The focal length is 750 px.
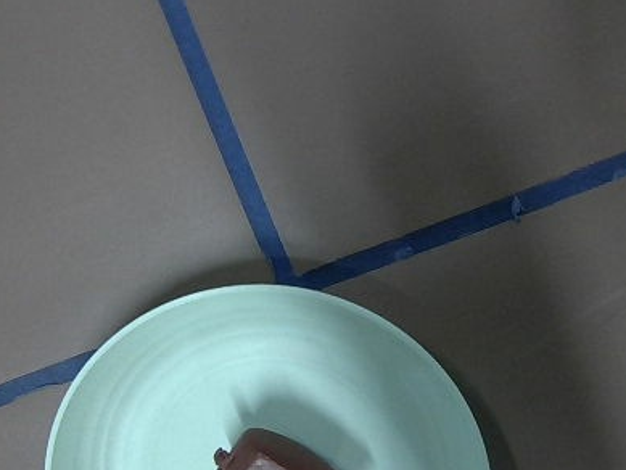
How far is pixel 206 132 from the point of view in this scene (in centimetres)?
33.1

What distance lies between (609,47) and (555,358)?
5.34 inches

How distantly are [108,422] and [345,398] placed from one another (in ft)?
0.356

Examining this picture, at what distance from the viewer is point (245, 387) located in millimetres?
341

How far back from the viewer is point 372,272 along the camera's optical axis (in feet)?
1.092

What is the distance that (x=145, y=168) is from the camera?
0.335 metres

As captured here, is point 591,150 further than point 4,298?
No

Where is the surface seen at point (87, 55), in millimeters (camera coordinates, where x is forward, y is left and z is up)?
(331, 96, 77)

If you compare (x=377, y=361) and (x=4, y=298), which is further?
(x=4, y=298)

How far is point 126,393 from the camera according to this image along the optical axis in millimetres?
339

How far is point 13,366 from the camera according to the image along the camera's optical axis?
0.355m

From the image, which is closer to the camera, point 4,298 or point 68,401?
point 68,401

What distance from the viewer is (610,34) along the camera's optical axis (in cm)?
31.0

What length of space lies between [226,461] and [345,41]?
0.184 meters

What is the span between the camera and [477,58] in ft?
1.038

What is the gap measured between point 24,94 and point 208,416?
16.4 cm

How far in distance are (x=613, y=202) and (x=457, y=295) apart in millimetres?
78

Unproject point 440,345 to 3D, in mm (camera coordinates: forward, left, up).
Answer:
(335, -58, -50)

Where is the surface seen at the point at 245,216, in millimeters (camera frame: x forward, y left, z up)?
(335, 30, 8)

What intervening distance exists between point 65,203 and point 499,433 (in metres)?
0.224

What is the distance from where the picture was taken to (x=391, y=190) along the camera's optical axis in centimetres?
32.7
